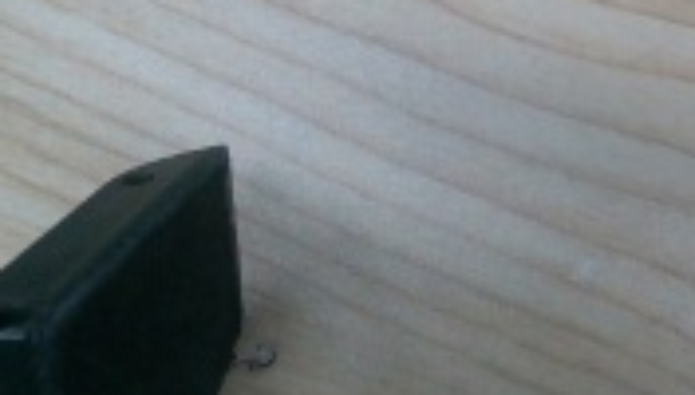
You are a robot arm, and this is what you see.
what is distance of the surface at (x=637, y=179) to the camera
Give it in cm. Round it. Don't use digits.
ten centimetres
Can you tell how far the surface at (x=155, y=21) is from the camera (cm)? Round it. Don't use digits.
thirteen centimetres
Which has the larger depth value, the surface at (x=199, y=215) or the surface at (x=1, y=116)?
the surface at (x=1, y=116)
I want the one farther from the camera, the surface at (x=313, y=235) or the surface at (x=92, y=341).
the surface at (x=313, y=235)
Range to the surface at (x=136, y=207) (cm)? Round it. Don't use digits.
eight centimetres
Tell me how far it is between the surface at (x=1, y=116) and the surface at (x=637, y=179). Give it in cm. Round it. Don't use digits.
eight centimetres
